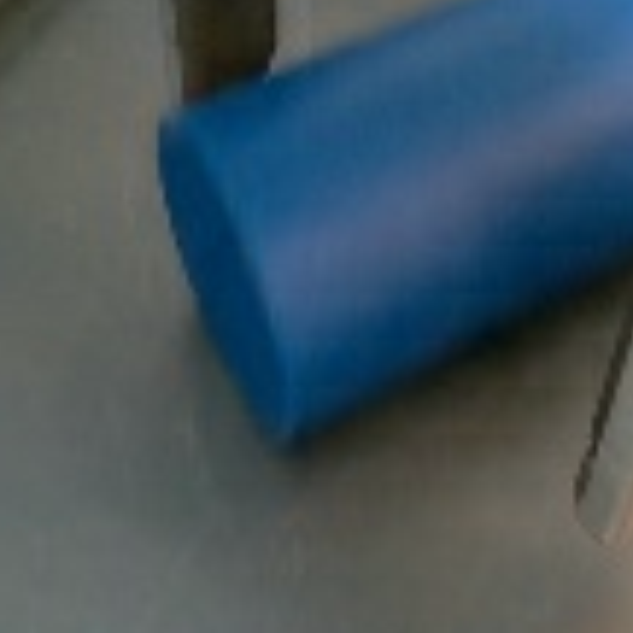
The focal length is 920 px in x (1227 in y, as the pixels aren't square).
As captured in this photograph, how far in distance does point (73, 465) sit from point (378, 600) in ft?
0.179

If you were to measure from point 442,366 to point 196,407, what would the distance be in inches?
1.75

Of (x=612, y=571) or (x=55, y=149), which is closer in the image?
(x=612, y=571)

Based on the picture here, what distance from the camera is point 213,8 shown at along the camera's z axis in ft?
0.530

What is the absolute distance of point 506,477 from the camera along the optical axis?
0.499 ft

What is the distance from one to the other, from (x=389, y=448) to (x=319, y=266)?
0.032 metres

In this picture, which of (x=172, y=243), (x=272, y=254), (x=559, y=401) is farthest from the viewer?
(x=172, y=243)

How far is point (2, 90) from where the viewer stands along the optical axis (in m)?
0.215

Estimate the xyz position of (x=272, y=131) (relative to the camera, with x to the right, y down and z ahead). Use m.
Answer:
(-0.007, -0.021, 0.144)

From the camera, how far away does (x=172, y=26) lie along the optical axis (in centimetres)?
16.2

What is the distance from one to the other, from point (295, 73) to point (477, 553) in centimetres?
6.6

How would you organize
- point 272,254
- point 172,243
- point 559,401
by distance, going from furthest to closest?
point 172,243
point 559,401
point 272,254

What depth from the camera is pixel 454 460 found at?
0.154 m

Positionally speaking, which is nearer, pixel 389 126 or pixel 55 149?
pixel 389 126

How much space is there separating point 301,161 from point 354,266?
0.048 feet

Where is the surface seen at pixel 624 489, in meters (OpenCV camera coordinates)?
(0.044, 0.018, 0.127)

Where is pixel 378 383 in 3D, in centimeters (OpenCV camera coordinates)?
(1.0, 0.8, 14.6)

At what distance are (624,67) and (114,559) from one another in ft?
0.342

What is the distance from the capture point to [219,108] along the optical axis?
150mm

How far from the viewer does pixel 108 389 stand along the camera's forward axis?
0.164 meters

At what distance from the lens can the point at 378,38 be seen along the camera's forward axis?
0.160 metres

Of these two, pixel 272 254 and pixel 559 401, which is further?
pixel 559 401

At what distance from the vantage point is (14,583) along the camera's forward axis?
0.142 metres
